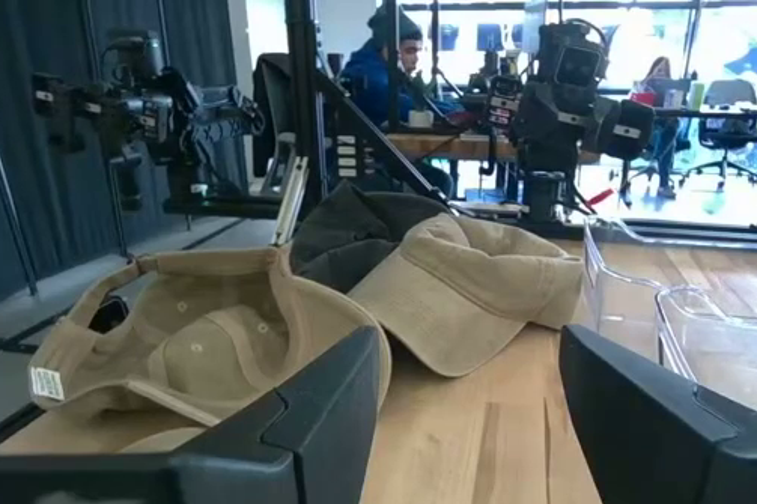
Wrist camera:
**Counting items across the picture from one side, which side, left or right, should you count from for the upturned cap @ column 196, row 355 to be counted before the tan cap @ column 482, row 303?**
left

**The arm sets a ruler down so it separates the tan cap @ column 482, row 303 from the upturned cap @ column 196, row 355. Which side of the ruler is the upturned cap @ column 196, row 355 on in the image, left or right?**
left

